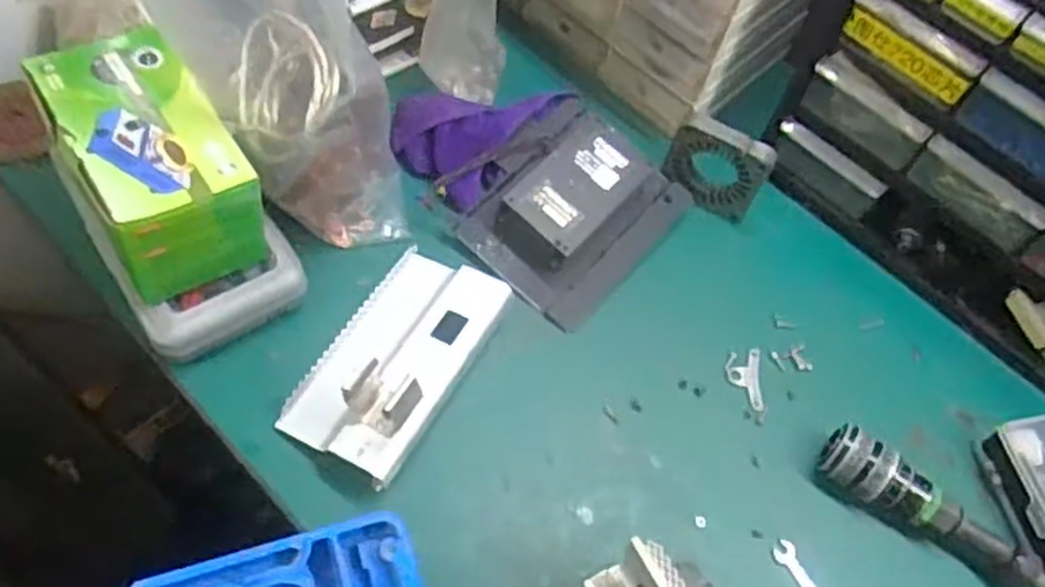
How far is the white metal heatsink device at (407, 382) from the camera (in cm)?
66.2
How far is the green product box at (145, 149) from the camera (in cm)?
64.9
